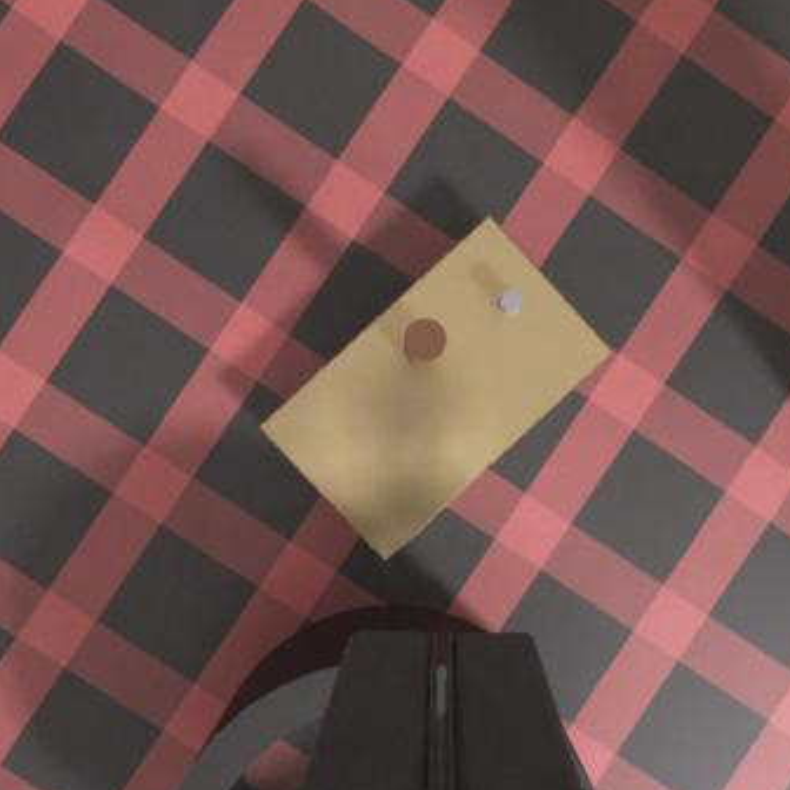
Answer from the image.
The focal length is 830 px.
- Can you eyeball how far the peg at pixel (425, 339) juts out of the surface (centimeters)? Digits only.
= 3
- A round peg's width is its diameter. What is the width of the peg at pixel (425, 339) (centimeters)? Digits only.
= 1
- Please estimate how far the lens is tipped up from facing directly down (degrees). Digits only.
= 1
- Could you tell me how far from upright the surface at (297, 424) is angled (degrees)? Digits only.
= 90
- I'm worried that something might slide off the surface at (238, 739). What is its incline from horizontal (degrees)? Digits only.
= 1
